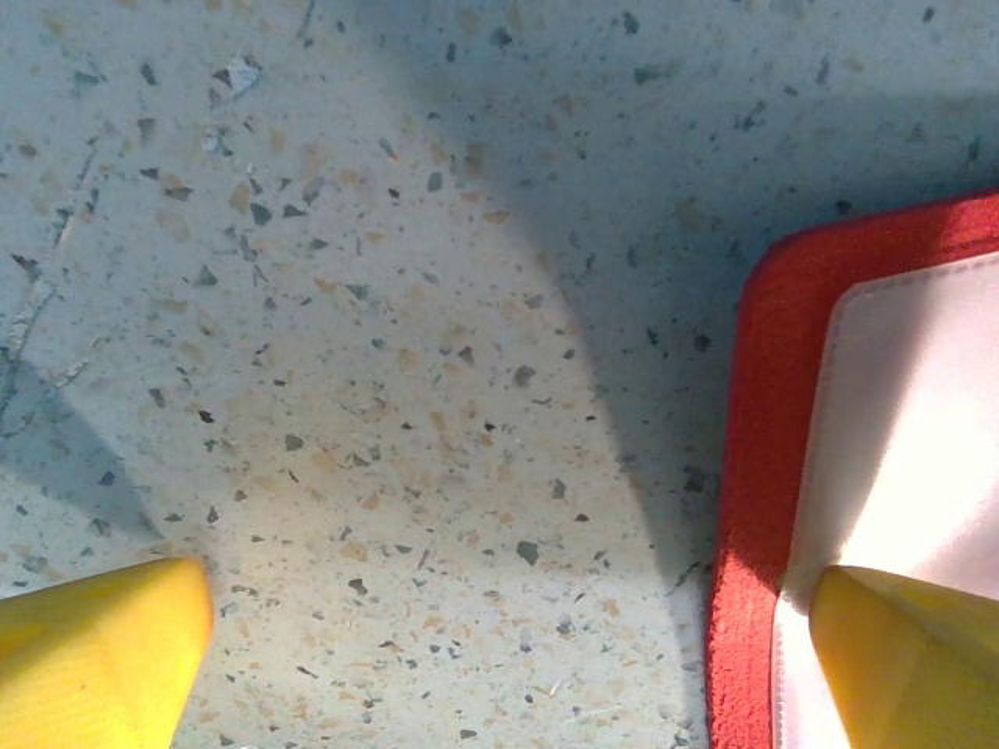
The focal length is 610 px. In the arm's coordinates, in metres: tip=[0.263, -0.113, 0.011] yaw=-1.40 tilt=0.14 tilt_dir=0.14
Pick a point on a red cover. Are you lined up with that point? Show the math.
Red cover: pixel (792, 292)
Going straight down, the gripper lands at: (507, 584)
Error right in the picture ~ 0.036 m
Error up in the picture ~ 0.048 m
Picture right, in the arm's axes = (cos(yaw), sin(yaw)) = (cos(-1.40), sin(-1.40)) = (0.170, -0.985)
Picture up, in the arm's axes = (-sin(yaw), cos(yaw)) = (0.985, 0.170)
Move = error right * picture right + error up * picture up = 0.036 * (0.170, -0.985) + 0.048 * (0.985, 0.170) = (0.053, -0.027) m
New position = tip + move = (0.263, -0.113) + (0.053, -0.027) = (0.316, -0.140) m
Length of the move = sqrt(0.053**2 + (-0.027)**2) = 0.059 m
Lined up (within 0.02 m)? 0.059 >= 0.02, so no
